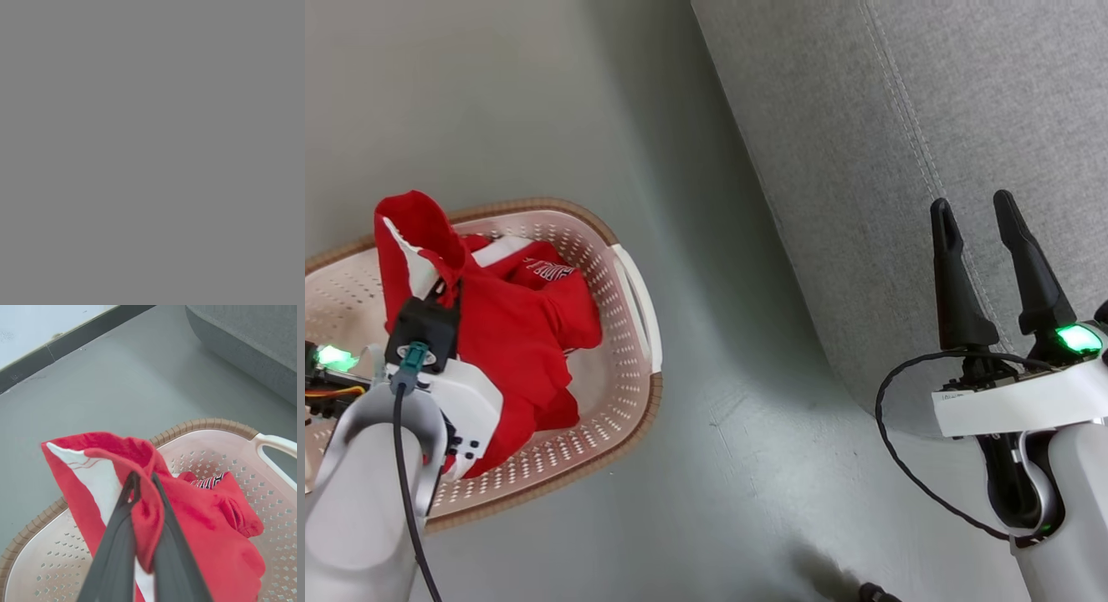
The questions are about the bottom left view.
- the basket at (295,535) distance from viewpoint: 8.3 inches
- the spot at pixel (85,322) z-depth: 21.6 inches
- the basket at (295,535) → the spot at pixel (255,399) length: 13.0 inches
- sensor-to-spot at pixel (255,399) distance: 17.8 inches
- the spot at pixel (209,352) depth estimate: 21.0 inches
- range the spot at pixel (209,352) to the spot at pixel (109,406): 11.8 inches
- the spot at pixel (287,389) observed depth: 12.8 inches
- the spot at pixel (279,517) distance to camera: 8.9 inches
